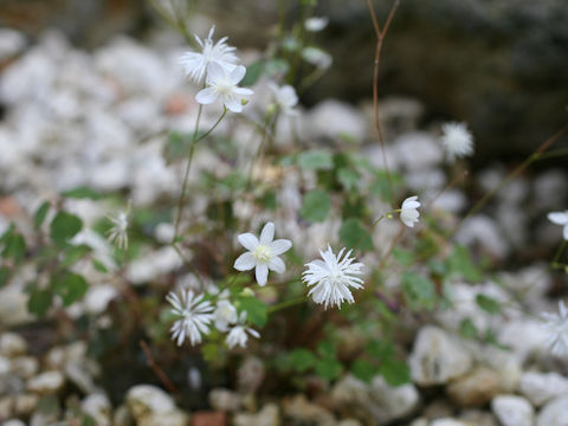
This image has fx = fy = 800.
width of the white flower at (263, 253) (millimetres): 16
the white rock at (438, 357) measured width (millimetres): 24
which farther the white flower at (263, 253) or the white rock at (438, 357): white rock
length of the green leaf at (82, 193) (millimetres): 14
